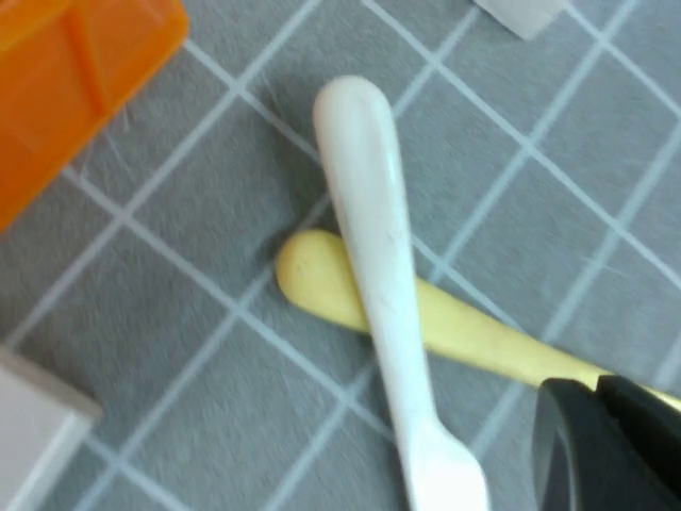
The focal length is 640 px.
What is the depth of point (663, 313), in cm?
22.8
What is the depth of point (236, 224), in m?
0.201
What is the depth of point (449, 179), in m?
0.219
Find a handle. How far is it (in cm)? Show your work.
Pixel: (353, 116)
Opposite edges: (343, 77), (418, 421)
Size in the image = √((418 − 343)² + (421 − 77)²) = 352 px
Real size ≈ 10.9 cm
Depth = focal length × real size / size in the image = 640 × 10.9 / 352 = 19.8 cm
